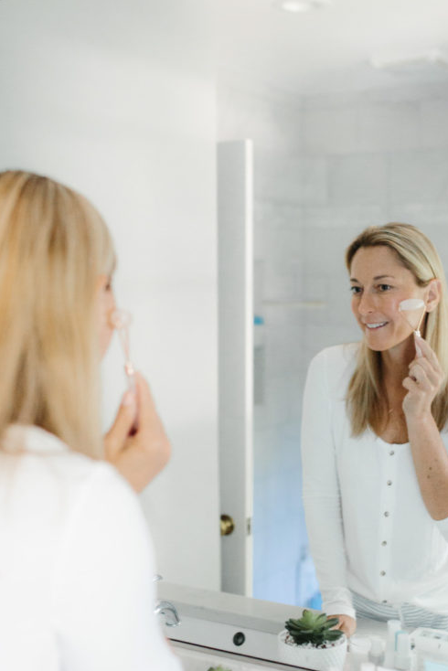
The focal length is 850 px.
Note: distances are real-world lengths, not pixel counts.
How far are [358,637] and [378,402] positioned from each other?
1.19 feet

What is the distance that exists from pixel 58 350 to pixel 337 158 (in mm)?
615

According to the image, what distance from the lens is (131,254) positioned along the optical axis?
150cm

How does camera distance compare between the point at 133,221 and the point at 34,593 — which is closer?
the point at 34,593

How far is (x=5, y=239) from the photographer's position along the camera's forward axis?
849 millimetres

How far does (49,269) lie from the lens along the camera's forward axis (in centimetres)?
85

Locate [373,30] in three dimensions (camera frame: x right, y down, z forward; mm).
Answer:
(219, -447, 1267)

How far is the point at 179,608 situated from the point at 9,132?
934 mm

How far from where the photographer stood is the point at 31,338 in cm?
84

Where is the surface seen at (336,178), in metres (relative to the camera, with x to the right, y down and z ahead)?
(0.17, -0.23, 1.29)

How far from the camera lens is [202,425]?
150 centimetres

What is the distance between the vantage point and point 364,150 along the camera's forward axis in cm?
126

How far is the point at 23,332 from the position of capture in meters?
0.83

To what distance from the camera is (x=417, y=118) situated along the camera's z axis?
1221 millimetres

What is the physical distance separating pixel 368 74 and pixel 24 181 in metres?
0.61

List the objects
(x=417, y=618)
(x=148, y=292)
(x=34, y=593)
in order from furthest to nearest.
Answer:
(x=148, y=292)
(x=417, y=618)
(x=34, y=593)

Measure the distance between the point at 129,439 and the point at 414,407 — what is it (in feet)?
1.37

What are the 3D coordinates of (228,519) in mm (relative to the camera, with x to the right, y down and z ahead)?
(7, 315, 1452)

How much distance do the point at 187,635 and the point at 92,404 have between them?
2.42 feet

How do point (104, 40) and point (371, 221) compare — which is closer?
point (371, 221)

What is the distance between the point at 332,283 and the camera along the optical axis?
130 cm

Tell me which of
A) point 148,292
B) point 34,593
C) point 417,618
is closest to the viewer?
point 34,593
